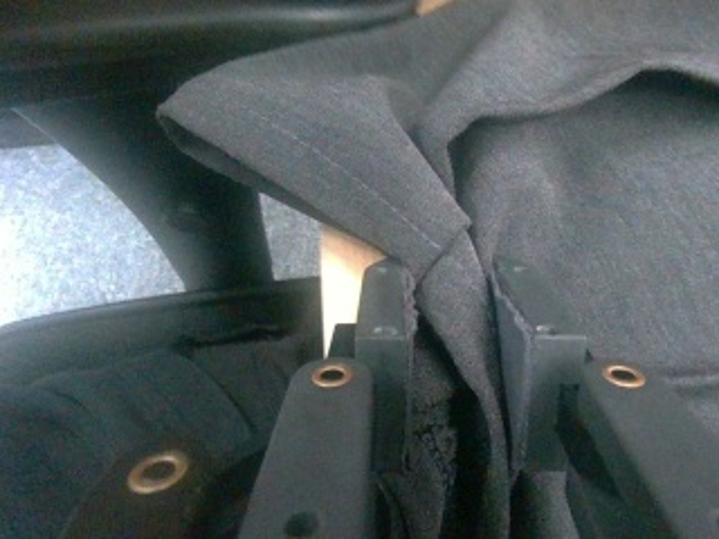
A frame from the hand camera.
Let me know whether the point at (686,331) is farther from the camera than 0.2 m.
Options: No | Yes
No
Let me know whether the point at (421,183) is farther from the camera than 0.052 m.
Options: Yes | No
Yes
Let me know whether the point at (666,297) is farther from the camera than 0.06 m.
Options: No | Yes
Yes
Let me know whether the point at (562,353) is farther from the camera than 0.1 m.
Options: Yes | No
No
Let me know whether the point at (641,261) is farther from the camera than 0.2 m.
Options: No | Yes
No
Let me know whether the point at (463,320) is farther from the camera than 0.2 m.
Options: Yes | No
No
